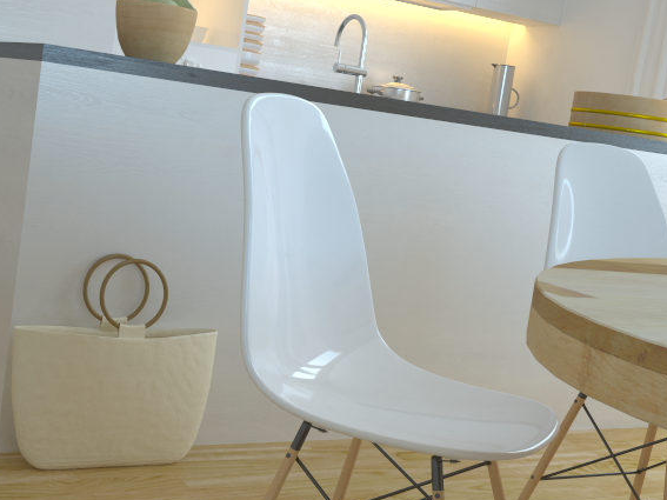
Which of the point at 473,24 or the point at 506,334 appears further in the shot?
the point at 473,24

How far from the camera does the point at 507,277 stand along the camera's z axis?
3.14m

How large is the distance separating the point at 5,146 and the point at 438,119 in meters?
1.17

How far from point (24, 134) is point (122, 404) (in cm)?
66

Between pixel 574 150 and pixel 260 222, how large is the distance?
0.95 metres

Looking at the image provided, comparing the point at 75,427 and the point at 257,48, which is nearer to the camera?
the point at 75,427

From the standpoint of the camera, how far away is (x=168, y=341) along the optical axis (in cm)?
242

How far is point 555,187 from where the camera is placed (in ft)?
7.15

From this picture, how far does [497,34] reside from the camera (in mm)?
6010

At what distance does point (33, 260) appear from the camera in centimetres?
235

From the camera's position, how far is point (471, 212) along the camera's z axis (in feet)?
9.91

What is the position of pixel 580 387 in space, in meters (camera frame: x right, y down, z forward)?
(0.22, 0.12, 0.96)

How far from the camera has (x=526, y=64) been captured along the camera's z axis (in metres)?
5.94

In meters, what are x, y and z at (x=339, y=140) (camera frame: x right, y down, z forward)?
(0.01, -0.29, 2.73)

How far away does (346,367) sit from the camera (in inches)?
67.5

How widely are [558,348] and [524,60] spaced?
5155 mm

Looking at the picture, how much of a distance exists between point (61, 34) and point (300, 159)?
2.70 metres

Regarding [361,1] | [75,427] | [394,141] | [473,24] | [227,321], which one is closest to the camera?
[75,427]

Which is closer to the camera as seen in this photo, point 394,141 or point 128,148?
point 128,148

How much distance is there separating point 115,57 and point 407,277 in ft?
3.44

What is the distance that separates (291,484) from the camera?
251 centimetres

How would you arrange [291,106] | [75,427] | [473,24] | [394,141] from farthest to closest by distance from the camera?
1. [473,24]
2. [394,141]
3. [75,427]
4. [291,106]

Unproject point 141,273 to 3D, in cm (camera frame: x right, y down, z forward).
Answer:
(-46, 6, 250)
